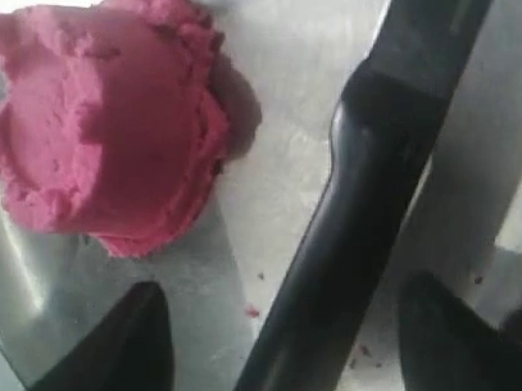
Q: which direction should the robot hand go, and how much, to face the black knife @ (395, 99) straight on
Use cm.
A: right by 2.4 cm and up by 4.6 cm
